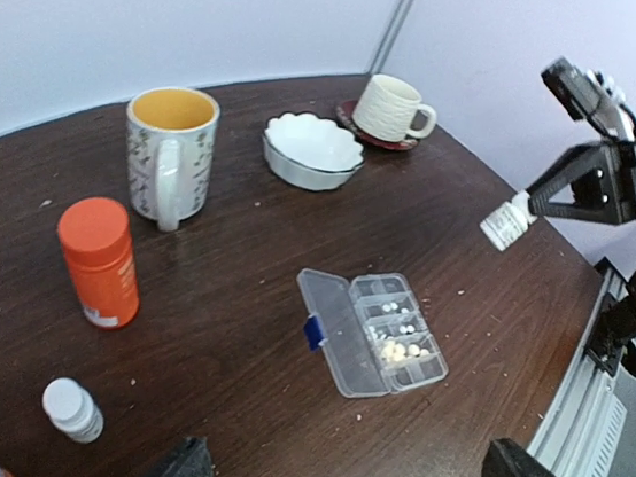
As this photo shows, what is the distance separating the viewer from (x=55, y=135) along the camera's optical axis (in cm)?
43.8

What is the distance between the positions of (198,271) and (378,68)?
770mm

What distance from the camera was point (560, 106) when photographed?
0.634 meters

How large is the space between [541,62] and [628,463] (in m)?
0.724

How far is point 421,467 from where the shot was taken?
29.2 cm

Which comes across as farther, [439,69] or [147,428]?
[439,69]

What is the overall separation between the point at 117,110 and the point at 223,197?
246mm

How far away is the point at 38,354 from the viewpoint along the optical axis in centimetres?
26.0

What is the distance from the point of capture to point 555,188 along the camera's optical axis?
26.8 centimetres

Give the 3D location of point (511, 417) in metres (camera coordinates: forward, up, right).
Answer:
(0.349, -0.193, 0.208)

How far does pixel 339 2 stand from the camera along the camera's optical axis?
0.699 m

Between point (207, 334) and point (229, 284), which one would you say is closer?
point (207, 334)

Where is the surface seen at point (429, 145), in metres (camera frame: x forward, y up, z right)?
(0.707, 0.182, 0.213)

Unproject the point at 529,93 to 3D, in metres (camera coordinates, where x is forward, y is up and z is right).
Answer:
(0.673, 0.306, 0.427)

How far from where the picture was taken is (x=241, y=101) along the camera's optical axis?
61.4cm

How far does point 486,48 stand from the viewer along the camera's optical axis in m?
0.709

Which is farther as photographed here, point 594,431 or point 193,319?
point 594,431

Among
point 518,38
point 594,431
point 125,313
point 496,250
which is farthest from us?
point 518,38

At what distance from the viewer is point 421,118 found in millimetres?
662

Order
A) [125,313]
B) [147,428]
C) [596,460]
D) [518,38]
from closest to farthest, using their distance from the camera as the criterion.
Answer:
[147,428]
[125,313]
[596,460]
[518,38]

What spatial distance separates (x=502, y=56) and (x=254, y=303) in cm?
71.0

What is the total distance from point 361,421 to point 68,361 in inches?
10.18

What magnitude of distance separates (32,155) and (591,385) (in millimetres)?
809
